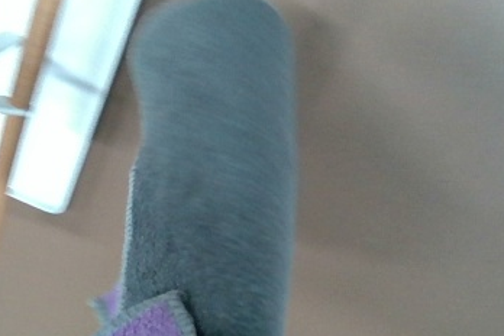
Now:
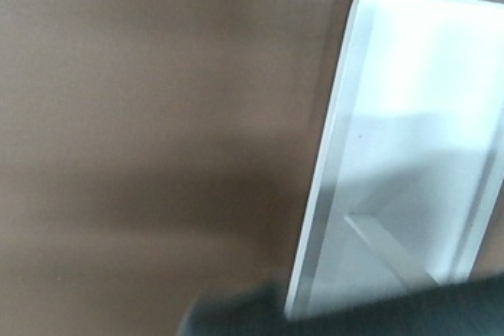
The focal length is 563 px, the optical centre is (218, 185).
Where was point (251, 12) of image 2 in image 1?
out of view
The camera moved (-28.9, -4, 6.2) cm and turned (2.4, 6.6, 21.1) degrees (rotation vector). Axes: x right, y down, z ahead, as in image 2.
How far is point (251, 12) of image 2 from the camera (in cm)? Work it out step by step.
Match in image 1: out of view, so can't triangulate
Estimated depth ~ 25.8 cm
